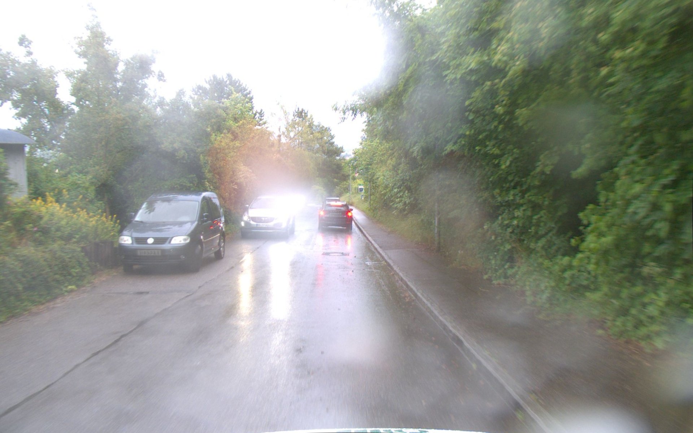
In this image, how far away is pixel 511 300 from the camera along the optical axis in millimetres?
8508

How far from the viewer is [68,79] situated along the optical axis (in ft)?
60.3

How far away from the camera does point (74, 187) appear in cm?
1400

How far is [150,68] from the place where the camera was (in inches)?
658

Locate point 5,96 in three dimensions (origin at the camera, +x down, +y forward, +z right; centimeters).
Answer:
(-303, 1593, -949)

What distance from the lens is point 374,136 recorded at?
55.3ft

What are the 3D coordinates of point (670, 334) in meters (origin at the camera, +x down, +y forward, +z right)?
(1.05, 5.32, 2.90)

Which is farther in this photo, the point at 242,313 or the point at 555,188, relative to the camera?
the point at 555,188

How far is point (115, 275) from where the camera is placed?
12.4 m

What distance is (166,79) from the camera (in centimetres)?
1799

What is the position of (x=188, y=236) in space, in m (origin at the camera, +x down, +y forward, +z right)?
(0.50, 13.04, -3.66)

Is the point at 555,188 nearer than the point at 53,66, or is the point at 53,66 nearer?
the point at 555,188

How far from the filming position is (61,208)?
41.0ft

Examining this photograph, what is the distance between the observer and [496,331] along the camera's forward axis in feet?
21.3

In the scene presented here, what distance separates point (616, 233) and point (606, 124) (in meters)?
1.33

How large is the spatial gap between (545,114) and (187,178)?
12.6 m

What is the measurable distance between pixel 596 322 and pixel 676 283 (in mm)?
1556

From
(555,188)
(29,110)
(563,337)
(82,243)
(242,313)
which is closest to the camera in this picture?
(563,337)

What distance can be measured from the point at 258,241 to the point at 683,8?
62.5ft

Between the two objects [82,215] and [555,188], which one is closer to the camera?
[555,188]

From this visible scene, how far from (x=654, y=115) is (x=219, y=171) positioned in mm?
17873

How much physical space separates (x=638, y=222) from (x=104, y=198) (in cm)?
1553

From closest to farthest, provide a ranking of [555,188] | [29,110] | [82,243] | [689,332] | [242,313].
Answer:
[689,332], [242,313], [555,188], [82,243], [29,110]
